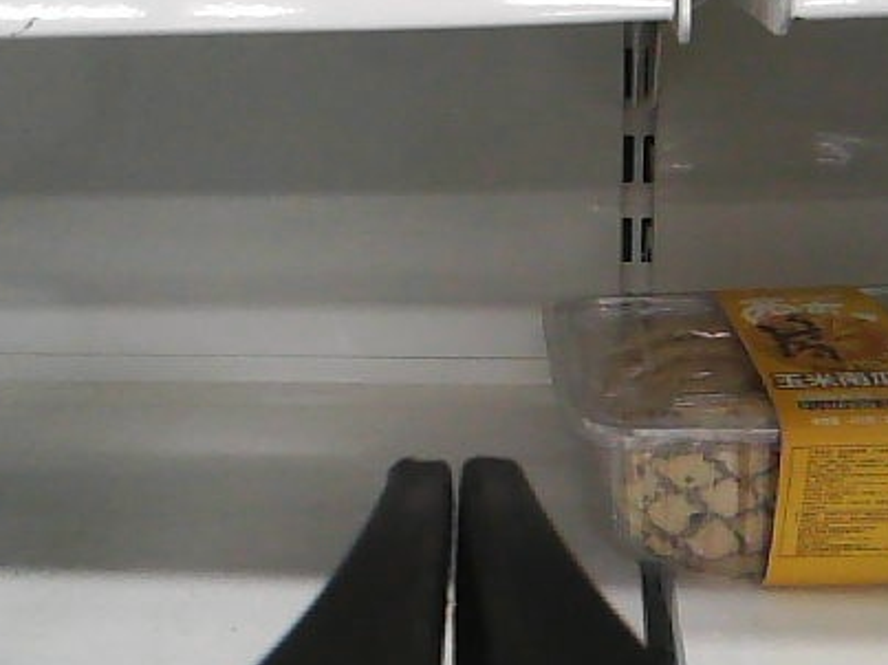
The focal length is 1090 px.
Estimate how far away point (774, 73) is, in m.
0.595
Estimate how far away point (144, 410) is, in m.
0.671
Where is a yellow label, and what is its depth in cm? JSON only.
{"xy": [811, 432], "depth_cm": 42.8}
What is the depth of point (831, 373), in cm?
46.0
